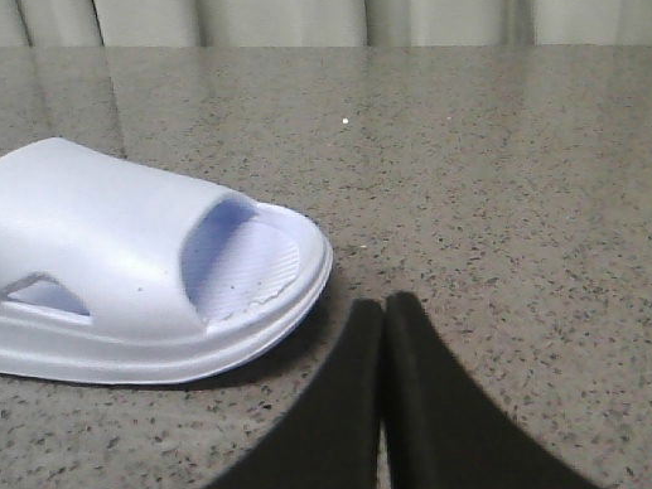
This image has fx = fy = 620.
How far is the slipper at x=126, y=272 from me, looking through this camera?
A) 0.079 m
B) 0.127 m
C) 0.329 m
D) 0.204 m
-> D)
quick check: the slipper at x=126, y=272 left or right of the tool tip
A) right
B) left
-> B)
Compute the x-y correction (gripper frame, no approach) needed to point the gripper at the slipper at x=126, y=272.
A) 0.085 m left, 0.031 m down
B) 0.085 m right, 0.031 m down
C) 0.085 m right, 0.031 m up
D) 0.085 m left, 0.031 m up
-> A)
